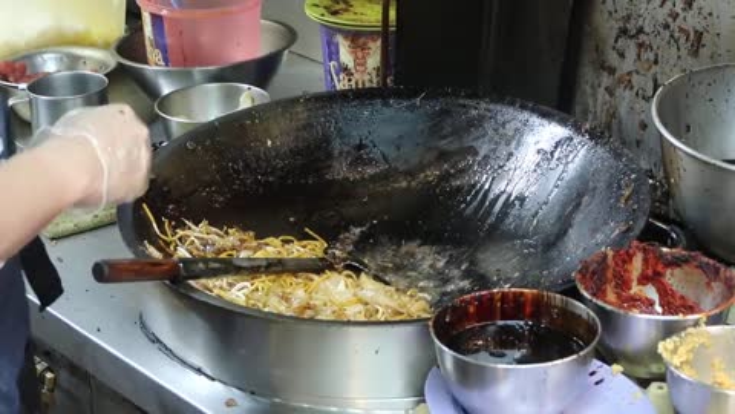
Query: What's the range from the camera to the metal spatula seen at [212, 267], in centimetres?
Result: 197.7 cm.
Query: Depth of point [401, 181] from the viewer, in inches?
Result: 92.8 in.
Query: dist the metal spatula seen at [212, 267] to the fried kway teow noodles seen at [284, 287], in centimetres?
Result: 15.4 cm.
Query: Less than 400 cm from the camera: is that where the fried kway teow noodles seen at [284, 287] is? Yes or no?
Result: Yes.
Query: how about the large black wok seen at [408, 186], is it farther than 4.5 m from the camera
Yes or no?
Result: No.
